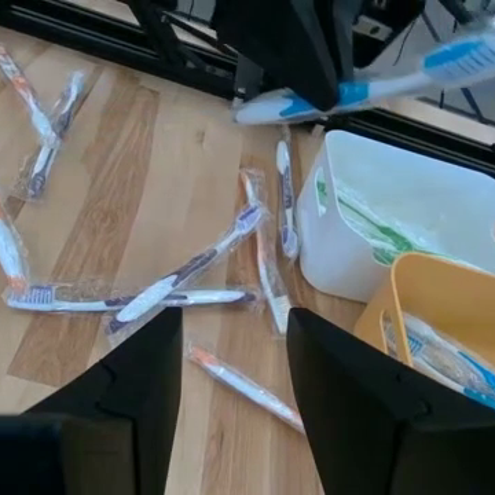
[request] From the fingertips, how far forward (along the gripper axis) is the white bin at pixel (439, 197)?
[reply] Roughly 35.2 centimeters
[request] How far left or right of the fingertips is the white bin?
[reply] 24.2 centimeters to the right
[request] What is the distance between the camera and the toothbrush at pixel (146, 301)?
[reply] Roughly 32.1 centimeters
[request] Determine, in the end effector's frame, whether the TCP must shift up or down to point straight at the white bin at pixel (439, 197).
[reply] Down
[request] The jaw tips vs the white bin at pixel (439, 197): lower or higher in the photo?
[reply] Lower
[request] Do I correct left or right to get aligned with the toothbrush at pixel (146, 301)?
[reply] Left
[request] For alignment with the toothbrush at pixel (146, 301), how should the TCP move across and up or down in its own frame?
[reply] 4.5 centimeters to the left, then 9.3 centimeters down
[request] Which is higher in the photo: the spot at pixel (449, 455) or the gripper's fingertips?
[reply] The gripper's fingertips
